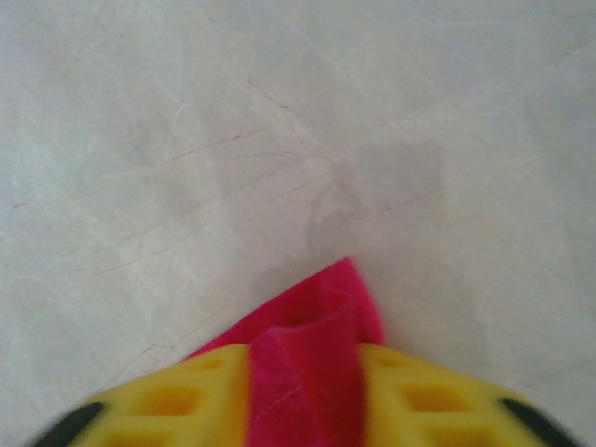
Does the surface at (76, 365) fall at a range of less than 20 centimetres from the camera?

yes

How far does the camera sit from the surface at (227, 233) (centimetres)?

10.5 centimetres

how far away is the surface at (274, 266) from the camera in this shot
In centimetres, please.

10.2 centimetres

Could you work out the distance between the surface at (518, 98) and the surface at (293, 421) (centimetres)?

9.5 centimetres

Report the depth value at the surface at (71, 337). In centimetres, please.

12.1 centimetres

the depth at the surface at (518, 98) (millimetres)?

85 millimetres

